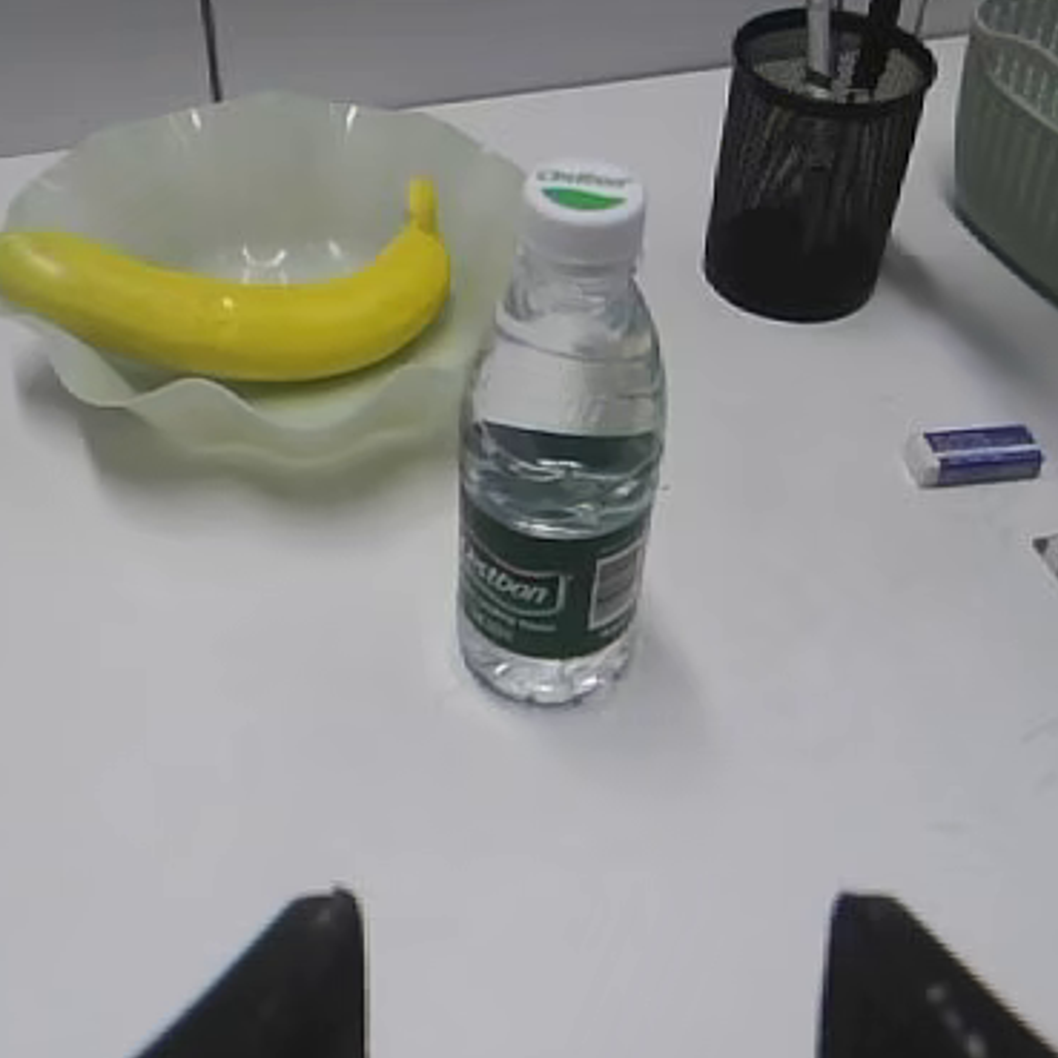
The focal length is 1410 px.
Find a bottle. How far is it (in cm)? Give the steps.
Location: (563, 411)
Endpoints: (462, 429), (660, 436)
Size in the image = √((660 − 462)² + (436 − 429)²) = 198 px
Physical size ≈ 5.4 cm
Distance = focal length × physical size ÷ size in the image = 1410 × 5.4 ÷ 198 = 38.5 cm
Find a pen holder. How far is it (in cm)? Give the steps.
Location: (809, 153)
Endpoints: (722, 152), (900, 178)
Size in the image = √((900 − 722)² + (178 − 152)²) = 180 px
Physical size ≈ 7.3 cm
Distance = focal length × physical size ÷ size in the image = 1410 × 7.3 ÷ 180 = 57.2 cm
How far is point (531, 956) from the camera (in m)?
0.393
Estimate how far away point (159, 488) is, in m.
0.513
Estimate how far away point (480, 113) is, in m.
0.716
